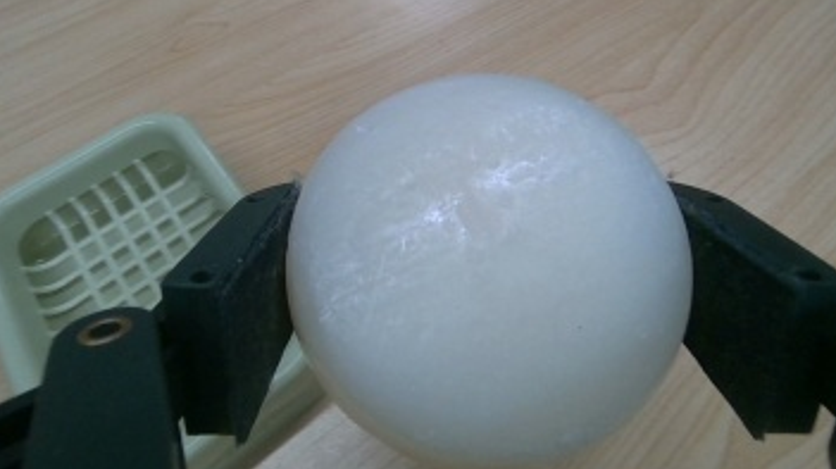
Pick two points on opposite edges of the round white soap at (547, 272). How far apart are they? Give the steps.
Physical size ≈ 5.8 cm
Endpoints: (289, 272), (689, 272)
Size in the image = 689 - 289 = 400 px
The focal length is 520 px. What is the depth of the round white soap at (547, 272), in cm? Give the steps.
Depth = focal length × physical size / size in the image = 520 × 5.8 / 400 = 7.5 cm
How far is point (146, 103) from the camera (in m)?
0.241
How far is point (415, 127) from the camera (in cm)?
7.9
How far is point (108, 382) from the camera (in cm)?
5.5
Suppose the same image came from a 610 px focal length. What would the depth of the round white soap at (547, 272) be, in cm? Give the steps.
Depth = focal length × physical size / size in the image = 610 × 5.8 / 400 = 8.8 cm
